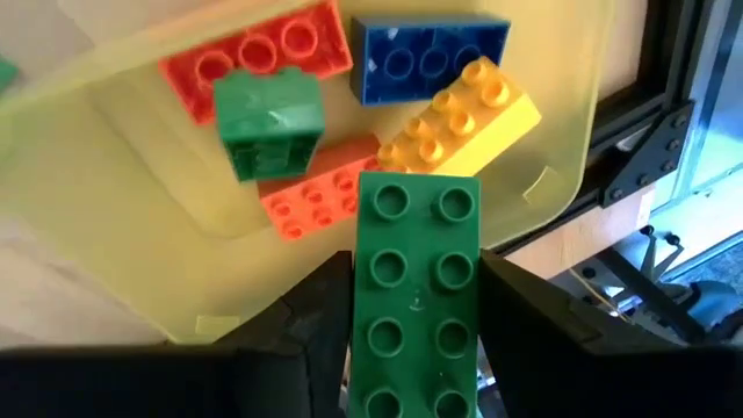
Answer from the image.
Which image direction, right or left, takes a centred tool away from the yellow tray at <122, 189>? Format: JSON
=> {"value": "right"}
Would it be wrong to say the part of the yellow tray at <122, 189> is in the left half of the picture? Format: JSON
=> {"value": "no"}
